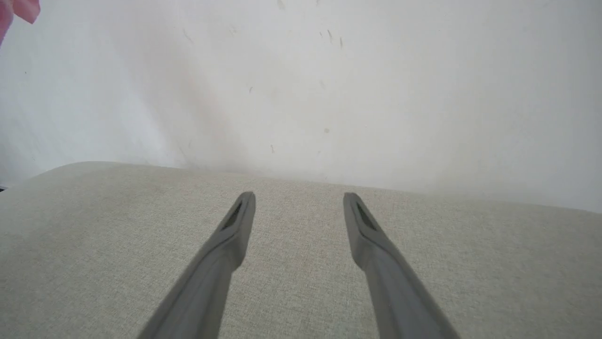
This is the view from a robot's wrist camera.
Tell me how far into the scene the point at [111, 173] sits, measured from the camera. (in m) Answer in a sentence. The z-distance from the camera to the point at [111, 173] is 0.443 metres.
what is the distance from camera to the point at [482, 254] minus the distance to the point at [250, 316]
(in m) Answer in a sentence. Relative to the camera, the point at [482, 254] is deeper than the point at [250, 316] by 0.046 metres.
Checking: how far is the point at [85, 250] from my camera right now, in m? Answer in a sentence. From the lens, the point at [85, 250] is about 0.241 metres away.
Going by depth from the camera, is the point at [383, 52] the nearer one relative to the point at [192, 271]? No
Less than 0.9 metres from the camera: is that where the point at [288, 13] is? Yes
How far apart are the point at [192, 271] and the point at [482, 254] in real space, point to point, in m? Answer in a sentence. The real-world distance between the point at [192, 271] and the point at [482, 254] is approximately 0.265 metres.
